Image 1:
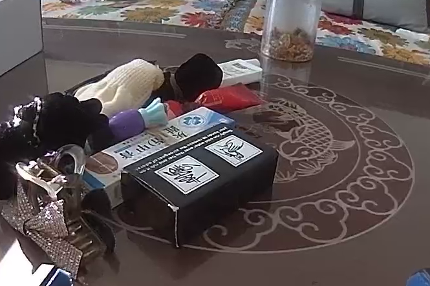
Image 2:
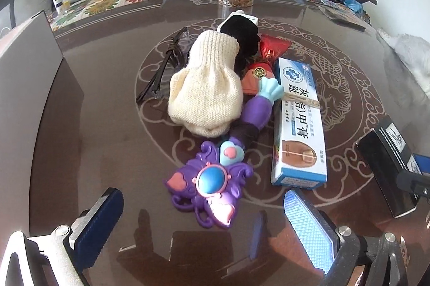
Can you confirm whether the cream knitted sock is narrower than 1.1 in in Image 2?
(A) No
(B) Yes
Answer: (A) No
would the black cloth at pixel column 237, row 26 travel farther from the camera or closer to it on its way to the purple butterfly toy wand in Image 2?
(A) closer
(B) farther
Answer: (A) closer
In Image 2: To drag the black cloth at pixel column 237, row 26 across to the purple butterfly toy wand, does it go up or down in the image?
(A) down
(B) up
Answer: (A) down
